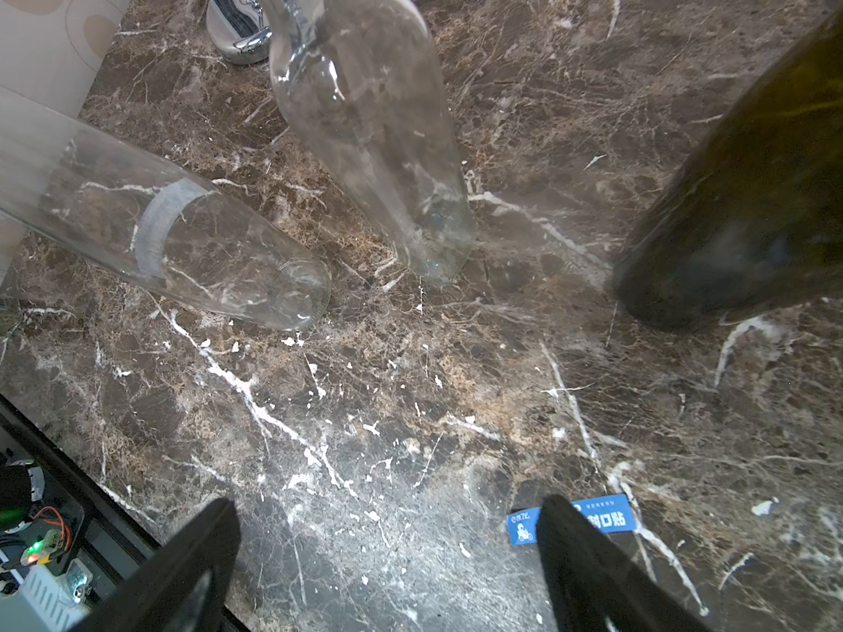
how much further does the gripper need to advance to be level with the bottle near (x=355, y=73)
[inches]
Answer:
Approximately 2.9 inches.
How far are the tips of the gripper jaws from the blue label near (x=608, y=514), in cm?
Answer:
I'd put it at 21.2 centimeters.
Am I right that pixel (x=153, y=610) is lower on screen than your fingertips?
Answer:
Yes.
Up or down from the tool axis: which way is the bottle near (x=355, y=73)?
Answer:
It's up in the gripper's frame.
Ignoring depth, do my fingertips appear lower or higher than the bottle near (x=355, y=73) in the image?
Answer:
In the image, the fingertips appear lower than the bottle near (x=355, y=73).
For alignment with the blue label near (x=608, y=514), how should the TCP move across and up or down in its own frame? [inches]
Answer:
Move 5.7 inches right and 5.0 inches down.
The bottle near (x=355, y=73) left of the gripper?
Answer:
Yes.
